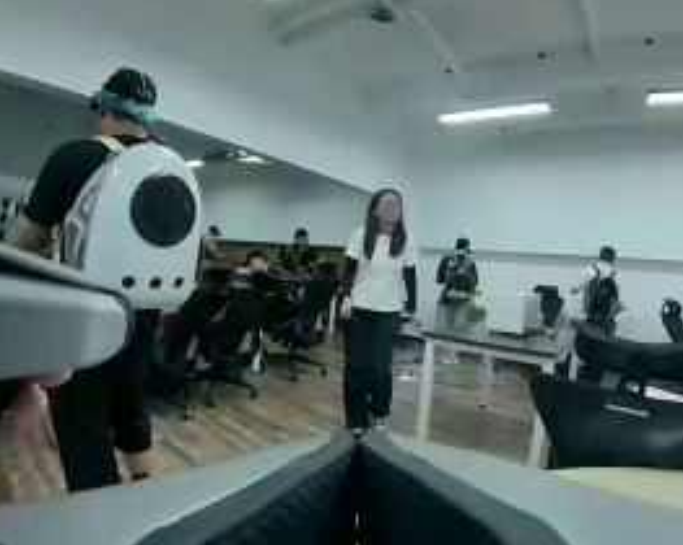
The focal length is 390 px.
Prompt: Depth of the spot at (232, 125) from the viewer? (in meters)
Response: 3.39 m from the camera.

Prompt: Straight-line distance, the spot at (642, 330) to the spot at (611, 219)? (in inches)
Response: That's roughly 52 in.

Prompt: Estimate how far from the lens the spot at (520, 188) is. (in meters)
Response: Somewhere near 4.65 m.

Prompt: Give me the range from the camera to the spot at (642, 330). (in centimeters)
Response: 374 cm.

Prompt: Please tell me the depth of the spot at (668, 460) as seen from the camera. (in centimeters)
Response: That's 66 cm.

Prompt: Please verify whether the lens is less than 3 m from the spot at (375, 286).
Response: Yes.

